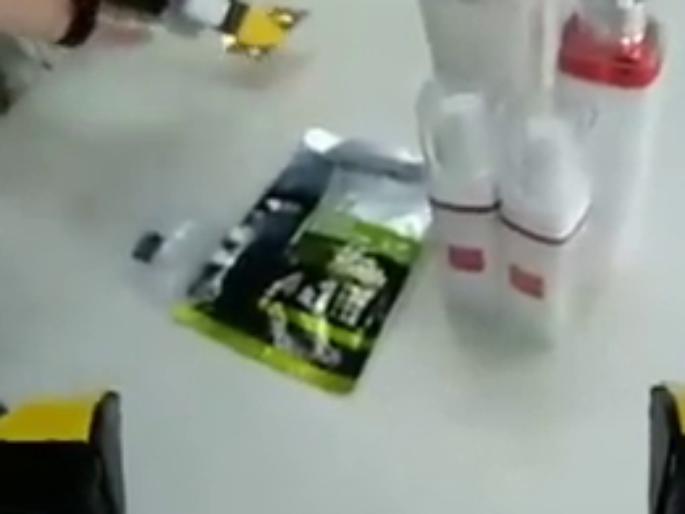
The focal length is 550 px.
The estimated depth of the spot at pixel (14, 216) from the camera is 16.1 inches.
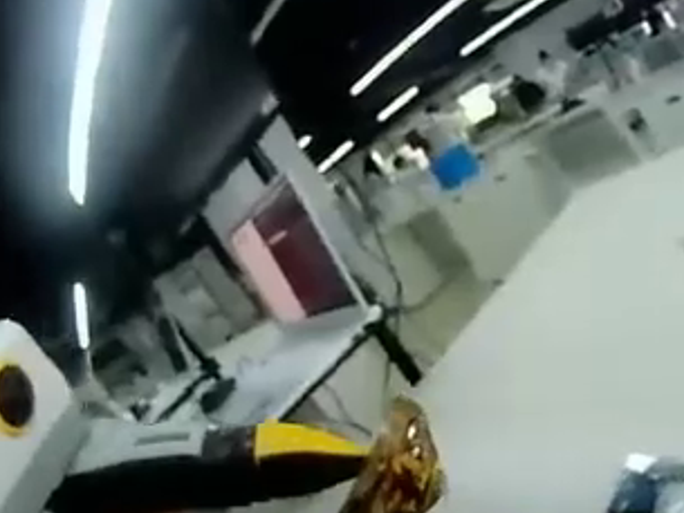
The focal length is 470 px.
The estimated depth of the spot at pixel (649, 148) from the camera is 78.5 inches.
